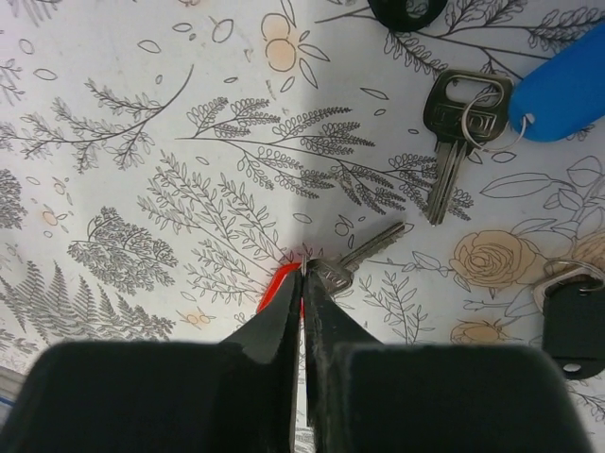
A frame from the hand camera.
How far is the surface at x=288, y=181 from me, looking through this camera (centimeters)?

around 14.4 cm

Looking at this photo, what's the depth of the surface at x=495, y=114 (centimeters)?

around 10.9 cm

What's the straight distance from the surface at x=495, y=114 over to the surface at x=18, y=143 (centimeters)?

around 20.8 cm

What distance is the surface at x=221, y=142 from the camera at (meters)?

around 0.143 m

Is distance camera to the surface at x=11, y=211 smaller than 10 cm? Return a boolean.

false

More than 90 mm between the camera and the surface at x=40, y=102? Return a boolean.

true

